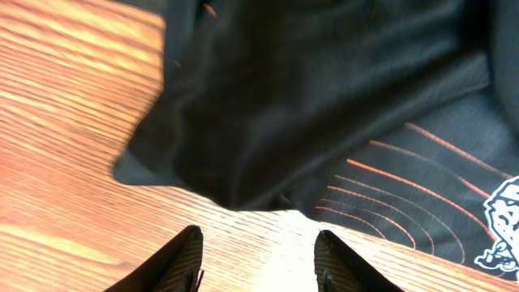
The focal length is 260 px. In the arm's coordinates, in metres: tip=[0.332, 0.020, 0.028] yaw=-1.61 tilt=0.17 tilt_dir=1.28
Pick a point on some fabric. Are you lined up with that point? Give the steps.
Fabric: pixel (334, 110)
Where the gripper would land: (270, 188)
Gap right in the image ≈ 0.024 m
Gap up in the image ≈ 0.040 m
Image right, in the arm's axes = (cos(yaw), sin(yaw)) = (cos(-1.61), sin(-1.61)) = (-0.039, -0.999)
Image up, in the arm's axes = (-sin(yaw), cos(yaw)) = (0.999, -0.039)
Move = gap right × image right + gap up × image up = 0.024 × (-0.039, -0.999) + 0.040 × (0.999, -0.039) = (0.039, -0.026) m
Goal = tip + move = (0.332, 0.020) + (0.039, -0.026) = (0.371, -0.006) m
Distance to move = √(0.039² + (-0.026)²) = 0.047 m
Lined up (within 0.02 m)? 0.047 ≥ 0.02, so no
